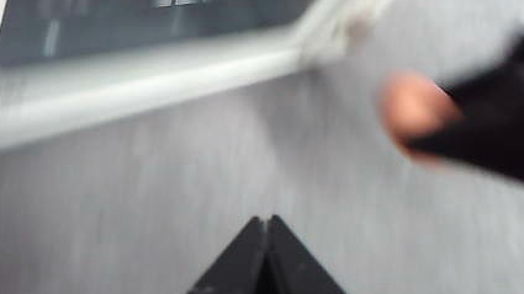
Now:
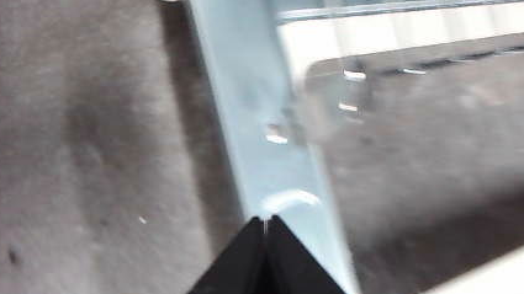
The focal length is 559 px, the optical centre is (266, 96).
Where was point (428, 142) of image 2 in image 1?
[157, 205]
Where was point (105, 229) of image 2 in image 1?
out of view
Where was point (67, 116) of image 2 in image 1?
out of view
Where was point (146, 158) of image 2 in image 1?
out of view
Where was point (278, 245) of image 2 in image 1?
on the gripper
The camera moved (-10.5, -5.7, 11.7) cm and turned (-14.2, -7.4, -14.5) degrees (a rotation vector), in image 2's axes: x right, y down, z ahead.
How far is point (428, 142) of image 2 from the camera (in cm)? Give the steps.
In image 1: (157, 205)
Lens distortion: small
Corrected for the turn = (157, 205) rotated by (14.2, 7.4, 14.5) degrees = (225, 45)
Disparity in x = 225 − 428 = -203 px
Pixels from centre = 225 − 266 = -41 px
Depth = (focal length × move right − pixels from centre × move ahead) / disparity = (559 × (-10.5) − (-41) × 11.7) / (-203) = (-5869.5 − (-479.7)) / (-203) = -5389.8 / (-203) = 26.6 cm
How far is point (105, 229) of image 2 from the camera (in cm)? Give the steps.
In image 1: out of view, so can't triangulate
Estimated depth ≈ 18.7 cm
